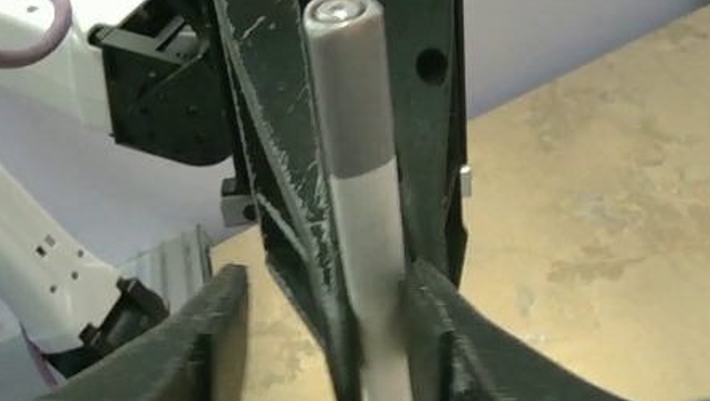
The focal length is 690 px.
distance from camera to the spot at (72, 226) = 79.2 centimetres
depth reading for the spot at (430, 29) = 16.7 centimetres
depth reading for the spot at (630, 114) = 69.8 centimetres
